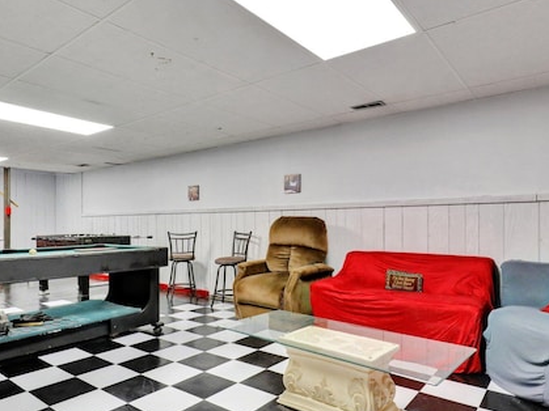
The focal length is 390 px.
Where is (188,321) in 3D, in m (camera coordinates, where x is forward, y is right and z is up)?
(4.40, -1.03, -1.37)

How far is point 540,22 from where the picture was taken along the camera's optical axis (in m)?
2.61

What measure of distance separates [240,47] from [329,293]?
7.62 feet

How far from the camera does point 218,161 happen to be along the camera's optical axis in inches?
243

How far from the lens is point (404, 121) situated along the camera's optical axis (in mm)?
4554

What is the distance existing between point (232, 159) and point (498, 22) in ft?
13.2

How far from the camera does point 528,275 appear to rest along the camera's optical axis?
342 cm

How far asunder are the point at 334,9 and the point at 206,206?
4.36m

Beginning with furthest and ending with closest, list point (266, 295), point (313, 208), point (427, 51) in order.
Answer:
1. point (313, 208)
2. point (266, 295)
3. point (427, 51)

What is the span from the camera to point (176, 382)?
2632mm

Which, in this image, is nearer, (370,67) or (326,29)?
(326,29)

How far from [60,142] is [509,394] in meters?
5.92

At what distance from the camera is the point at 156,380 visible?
2662mm

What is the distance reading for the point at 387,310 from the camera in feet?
11.0

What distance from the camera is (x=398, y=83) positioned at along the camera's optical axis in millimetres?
3576

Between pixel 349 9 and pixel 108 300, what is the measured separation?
12.2ft

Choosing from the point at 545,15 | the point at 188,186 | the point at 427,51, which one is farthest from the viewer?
the point at 188,186

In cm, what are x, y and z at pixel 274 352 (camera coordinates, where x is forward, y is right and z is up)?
(340, -1, -132)

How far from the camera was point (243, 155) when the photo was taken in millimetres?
5912

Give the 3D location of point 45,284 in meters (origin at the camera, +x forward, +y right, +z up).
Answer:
(5.88, -3.73, -1.29)

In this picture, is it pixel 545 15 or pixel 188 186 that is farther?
pixel 188 186

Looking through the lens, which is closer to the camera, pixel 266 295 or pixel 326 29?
pixel 326 29

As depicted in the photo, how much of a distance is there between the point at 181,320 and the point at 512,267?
3.40m
